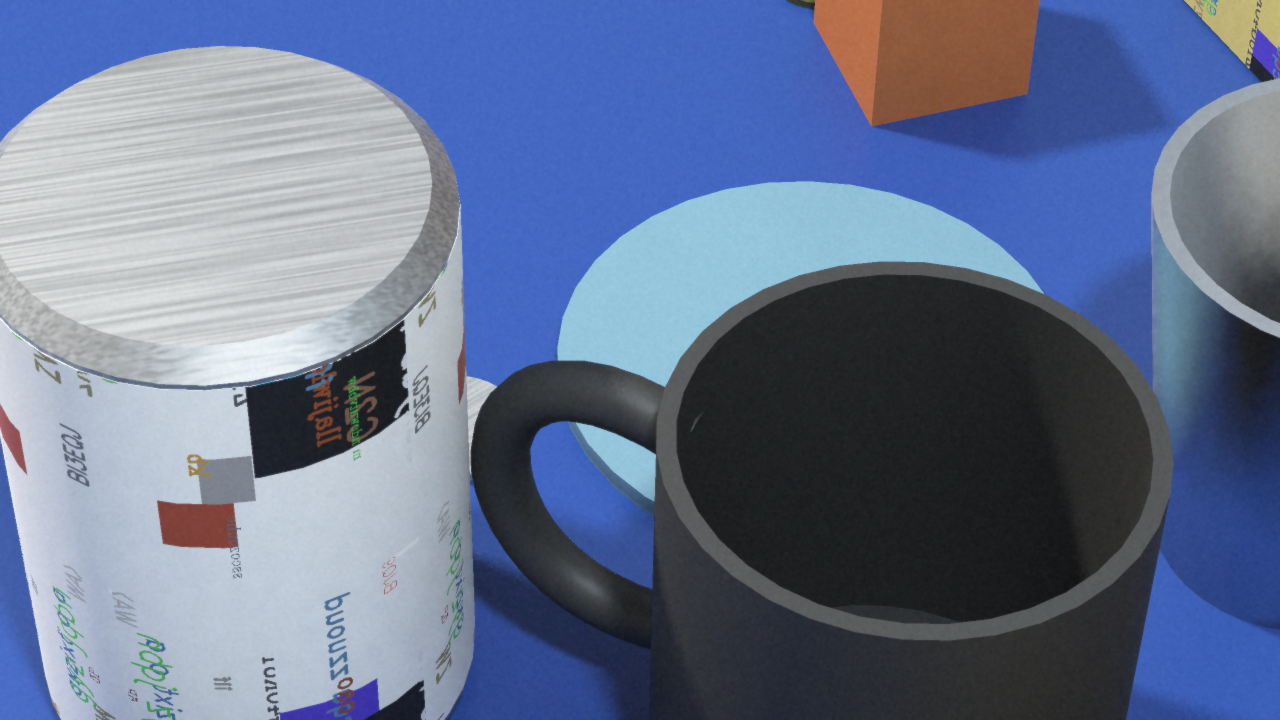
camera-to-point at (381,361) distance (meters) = 0.47
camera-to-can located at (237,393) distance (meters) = 0.46
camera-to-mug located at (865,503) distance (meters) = 0.55
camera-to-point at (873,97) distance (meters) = 0.66
